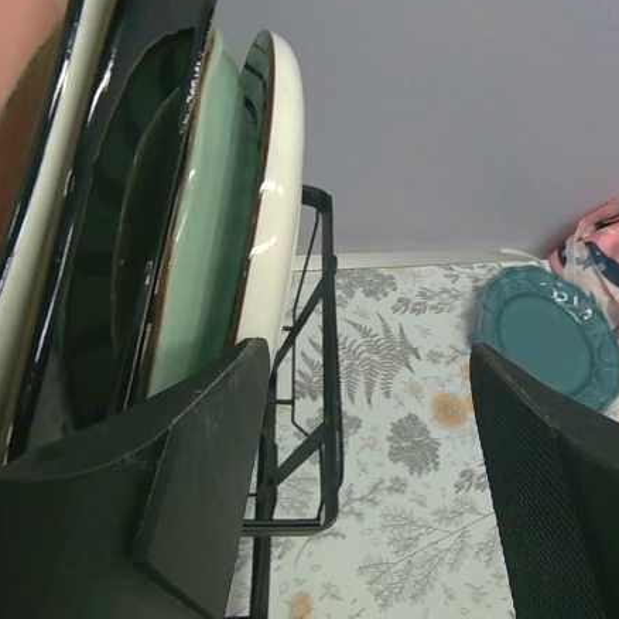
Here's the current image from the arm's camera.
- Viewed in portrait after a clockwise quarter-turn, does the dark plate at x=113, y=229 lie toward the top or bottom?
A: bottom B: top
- B
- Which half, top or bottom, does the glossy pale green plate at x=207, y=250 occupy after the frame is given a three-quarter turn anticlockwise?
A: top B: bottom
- A
